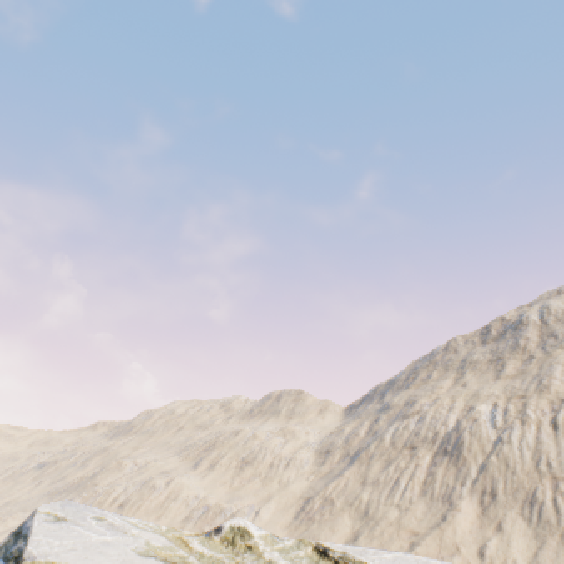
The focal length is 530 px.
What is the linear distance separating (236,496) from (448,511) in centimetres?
3054

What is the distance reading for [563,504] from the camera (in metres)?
45.7

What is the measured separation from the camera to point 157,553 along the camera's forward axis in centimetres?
1374

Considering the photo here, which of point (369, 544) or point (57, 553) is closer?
point (57, 553)

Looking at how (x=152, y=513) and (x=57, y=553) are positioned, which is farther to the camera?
(x=152, y=513)

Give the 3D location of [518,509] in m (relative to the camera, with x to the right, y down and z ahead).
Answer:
(20.28, 19.66, 47.72)

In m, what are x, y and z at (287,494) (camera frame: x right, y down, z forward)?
(0.58, 27.10, 69.38)

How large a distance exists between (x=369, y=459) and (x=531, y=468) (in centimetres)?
2107

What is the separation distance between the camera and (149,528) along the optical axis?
1507cm

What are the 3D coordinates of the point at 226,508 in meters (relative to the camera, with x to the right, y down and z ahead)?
(-6.89, 27.27, 65.53)

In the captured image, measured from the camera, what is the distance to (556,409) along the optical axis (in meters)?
58.4

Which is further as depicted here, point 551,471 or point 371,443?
point 371,443

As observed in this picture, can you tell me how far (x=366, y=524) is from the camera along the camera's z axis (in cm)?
5458

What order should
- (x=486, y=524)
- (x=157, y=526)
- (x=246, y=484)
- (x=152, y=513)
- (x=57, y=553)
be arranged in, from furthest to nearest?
(x=246, y=484)
(x=152, y=513)
(x=486, y=524)
(x=157, y=526)
(x=57, y=553)

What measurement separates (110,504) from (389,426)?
39.1 metres

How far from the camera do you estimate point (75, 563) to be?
12607 mm

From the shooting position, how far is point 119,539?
45.4 ft

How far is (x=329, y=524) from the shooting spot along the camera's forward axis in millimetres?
56548

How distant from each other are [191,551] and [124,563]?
2.36 meters

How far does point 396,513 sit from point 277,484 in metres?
23.0

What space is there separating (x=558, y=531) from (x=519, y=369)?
32125mm

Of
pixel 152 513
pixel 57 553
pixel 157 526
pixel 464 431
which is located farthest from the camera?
pixel 152 513

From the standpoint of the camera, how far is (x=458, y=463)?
5717 centimetres
